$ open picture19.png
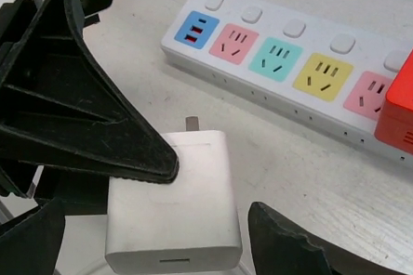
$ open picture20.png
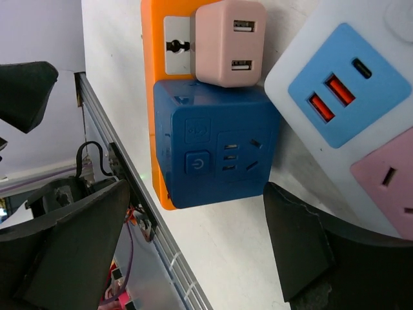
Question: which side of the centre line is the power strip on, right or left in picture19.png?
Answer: right

